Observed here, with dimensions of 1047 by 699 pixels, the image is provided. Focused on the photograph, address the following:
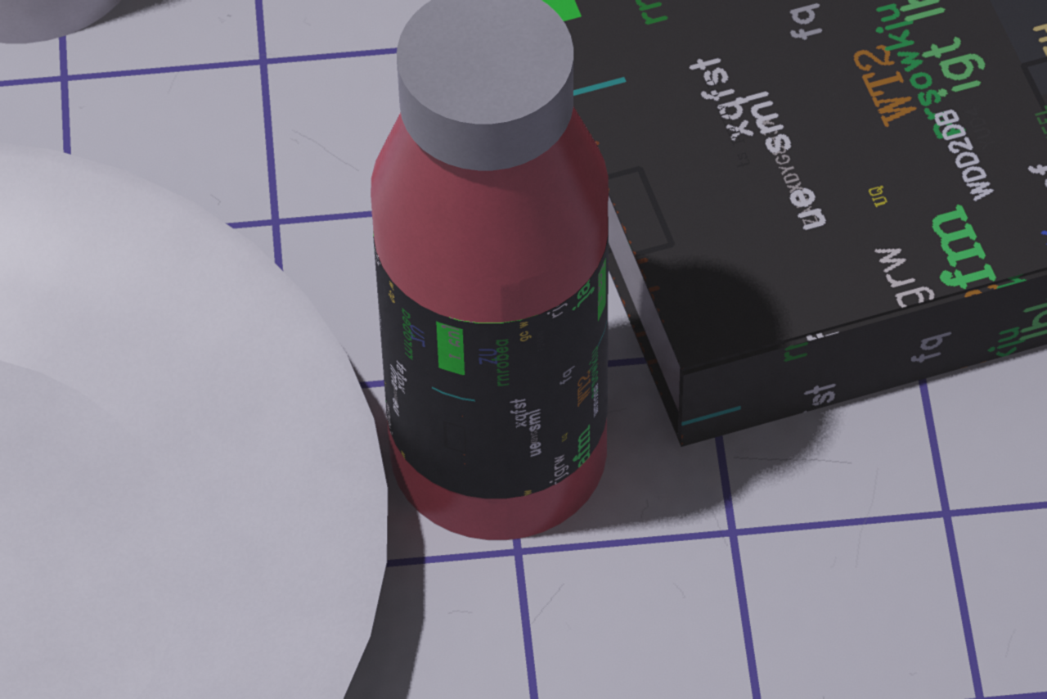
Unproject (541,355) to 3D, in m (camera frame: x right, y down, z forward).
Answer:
(0.003, 0.001, 0.739)

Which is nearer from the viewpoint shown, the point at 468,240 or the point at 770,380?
the point at 468,240

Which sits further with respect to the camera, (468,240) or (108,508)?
(108,508)

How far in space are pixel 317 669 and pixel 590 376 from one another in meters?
0.073

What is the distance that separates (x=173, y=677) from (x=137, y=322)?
0.077m

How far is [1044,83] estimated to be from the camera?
0.815 metres

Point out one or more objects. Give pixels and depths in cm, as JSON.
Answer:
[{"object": "bottle", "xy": [492, 272], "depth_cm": 71.6}]

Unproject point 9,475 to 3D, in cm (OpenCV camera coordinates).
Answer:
(-9.9, 2.4, 79.3)

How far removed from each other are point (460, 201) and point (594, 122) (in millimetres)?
109

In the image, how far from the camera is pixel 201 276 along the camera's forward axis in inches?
31.57

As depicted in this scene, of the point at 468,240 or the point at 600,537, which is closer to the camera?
the point at 468,240

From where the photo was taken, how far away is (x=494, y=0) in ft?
2.312

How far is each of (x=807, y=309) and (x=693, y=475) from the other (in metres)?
0.040

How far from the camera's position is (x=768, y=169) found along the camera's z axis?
80.4 centimetres

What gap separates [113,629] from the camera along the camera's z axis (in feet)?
2.537

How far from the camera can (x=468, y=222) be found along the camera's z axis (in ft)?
2.329

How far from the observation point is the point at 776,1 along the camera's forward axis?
0.828 metres

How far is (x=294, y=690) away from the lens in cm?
74.9
